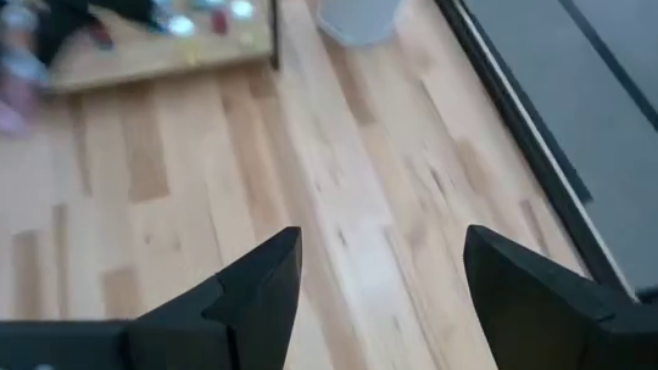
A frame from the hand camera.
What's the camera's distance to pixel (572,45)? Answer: 1888 mm
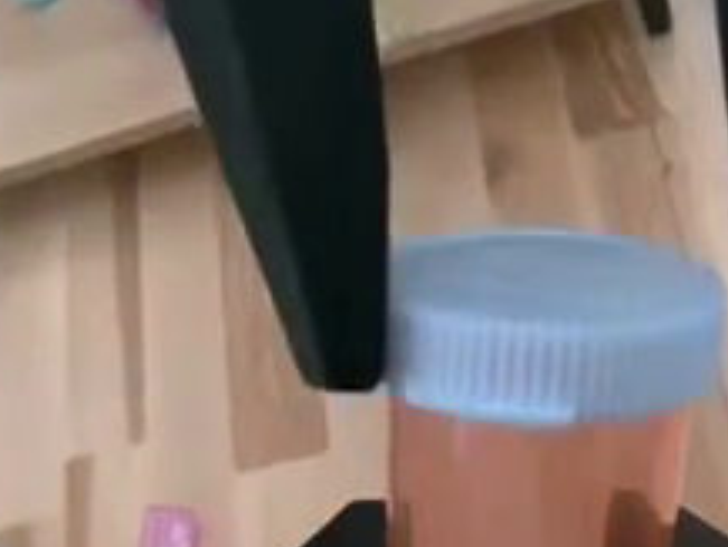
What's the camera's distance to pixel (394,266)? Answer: 87 mm
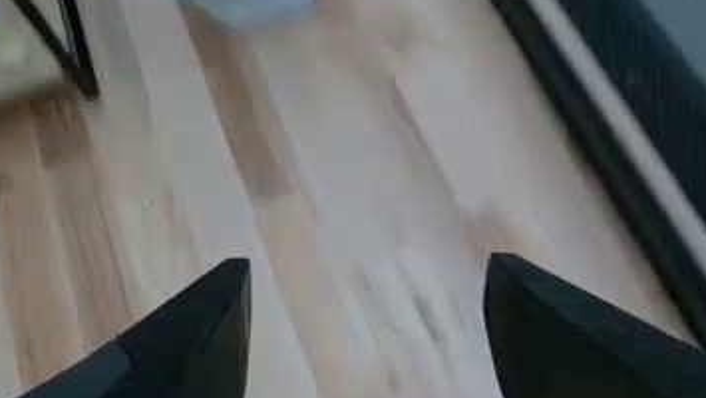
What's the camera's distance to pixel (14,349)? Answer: 406 mm
